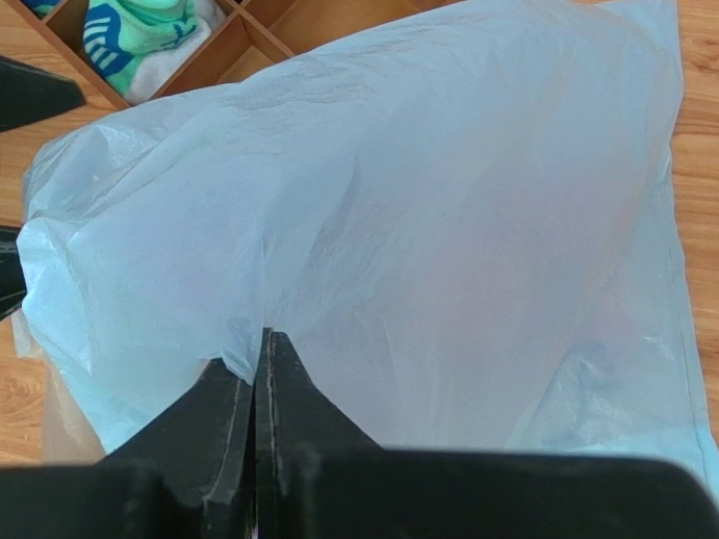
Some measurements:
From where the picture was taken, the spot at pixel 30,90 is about 266 mm away.
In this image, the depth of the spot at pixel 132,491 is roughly 34 mm.
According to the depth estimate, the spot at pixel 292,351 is 131 mm from the camera.
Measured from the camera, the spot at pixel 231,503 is 66 mm away.
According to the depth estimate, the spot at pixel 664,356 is 392 mm from the camera.
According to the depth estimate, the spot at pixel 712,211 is 412 mm from the camera.
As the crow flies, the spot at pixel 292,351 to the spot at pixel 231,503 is 65 mm.
